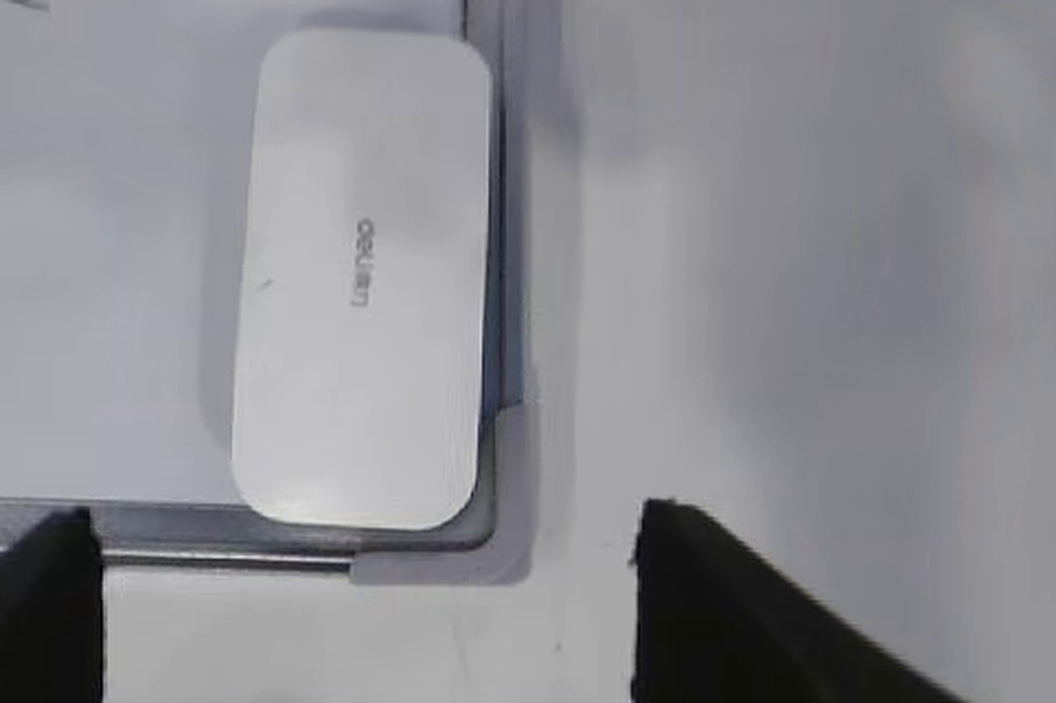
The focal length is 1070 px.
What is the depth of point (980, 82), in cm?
31.2
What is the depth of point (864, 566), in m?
0.294
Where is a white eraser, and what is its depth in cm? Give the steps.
Pixel: (358, 377)
Opposite edges: (349, 527), (380, 33)
Size in pixels = √((380 - 349)² + (527 - 33)²) = 495 px
Real size ≈ 12.9 cm
Depth = focal length · real size / size in pixels = 1070 · 12.9 / 495 = 27.9 cm
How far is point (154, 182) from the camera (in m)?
0.308
